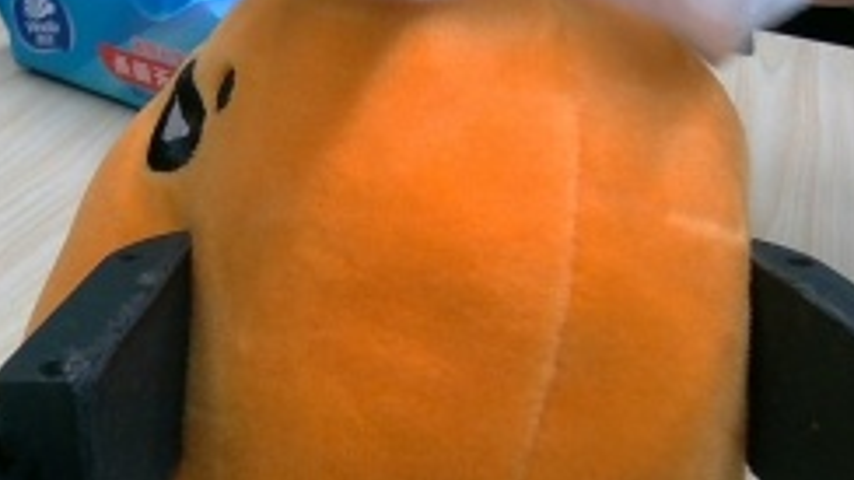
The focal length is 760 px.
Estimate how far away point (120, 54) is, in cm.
28.6
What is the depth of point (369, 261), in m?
0.07
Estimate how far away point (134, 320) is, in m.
0.07
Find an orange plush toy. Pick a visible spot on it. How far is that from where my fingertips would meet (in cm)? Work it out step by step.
Where the fingertips would meet: pixel (449, 282), depth ~ 11.4 cm
Orange plush toy: pixel (439, 152), depth ~ 7.3 cm
Ahead = object depth - fingertip depth = 7.3 - 11.4 = -4.1 cm
Right of the fingertips ~ -0.4 cm
Down from the fingertips ~ -1.5 cm
Straight-line distance = sqrt(ahead**2 + right**2 + down**2) = sqrt((-4.1)**2 + (-0.4)**2 + (-1.5)**2) = 4.4 cm
